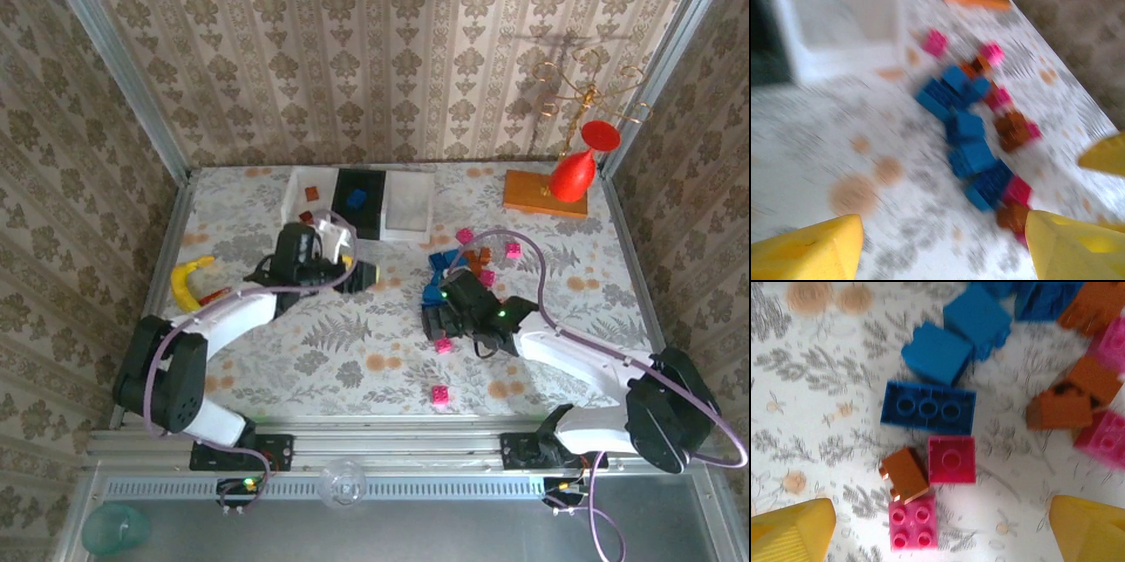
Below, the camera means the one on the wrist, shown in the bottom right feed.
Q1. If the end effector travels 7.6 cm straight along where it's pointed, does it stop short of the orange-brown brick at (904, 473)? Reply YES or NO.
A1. NO

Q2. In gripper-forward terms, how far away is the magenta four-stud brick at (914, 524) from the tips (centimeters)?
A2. 4 cm from the fingertips.

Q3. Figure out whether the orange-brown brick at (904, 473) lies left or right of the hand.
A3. Left, as far as I can tell.

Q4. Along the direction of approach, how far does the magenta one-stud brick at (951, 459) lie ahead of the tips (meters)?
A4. It's 0.06 m.

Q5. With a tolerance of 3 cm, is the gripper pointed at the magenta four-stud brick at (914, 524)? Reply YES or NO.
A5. NO

